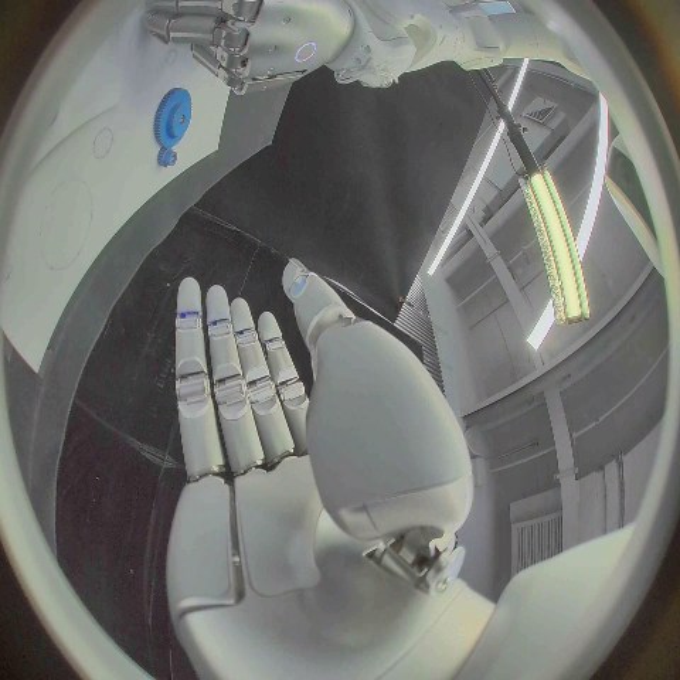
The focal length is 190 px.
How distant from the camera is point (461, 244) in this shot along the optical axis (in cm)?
248.4

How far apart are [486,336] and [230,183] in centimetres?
280.3

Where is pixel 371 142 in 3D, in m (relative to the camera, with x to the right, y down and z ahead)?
(0.179, -0.727, 0.691)

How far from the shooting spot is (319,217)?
0.843 metres

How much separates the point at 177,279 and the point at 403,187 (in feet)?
3.622

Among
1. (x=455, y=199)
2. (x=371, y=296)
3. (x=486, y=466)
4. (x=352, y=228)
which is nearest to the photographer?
(x=352, y=228)

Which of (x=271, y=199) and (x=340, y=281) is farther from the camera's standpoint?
(x=340, y=281)

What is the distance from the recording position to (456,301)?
248.5 centimetres

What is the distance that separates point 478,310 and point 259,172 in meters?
2.755

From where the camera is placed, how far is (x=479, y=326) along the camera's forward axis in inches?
82.97

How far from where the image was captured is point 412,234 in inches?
36.99

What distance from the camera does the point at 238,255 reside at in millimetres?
812

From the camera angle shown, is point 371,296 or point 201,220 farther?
point 371,296

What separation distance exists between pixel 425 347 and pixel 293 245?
1244mm

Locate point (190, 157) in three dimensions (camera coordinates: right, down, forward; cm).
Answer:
(-22.0, -22.5, 19.4)

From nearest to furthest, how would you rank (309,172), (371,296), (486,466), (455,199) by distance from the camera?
(309,172), (371,296), (486,466), (455,199)

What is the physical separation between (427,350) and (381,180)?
1.155 m

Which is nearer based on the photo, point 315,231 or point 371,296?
point 315,231

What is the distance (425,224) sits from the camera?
0.918m

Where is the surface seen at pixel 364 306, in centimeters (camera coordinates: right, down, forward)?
(17.5, -14.5, 104.1)

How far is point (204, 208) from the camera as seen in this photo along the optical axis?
72.8 centimetres

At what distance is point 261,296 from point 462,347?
7.313ft

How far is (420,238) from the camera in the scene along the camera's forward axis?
3.136ft
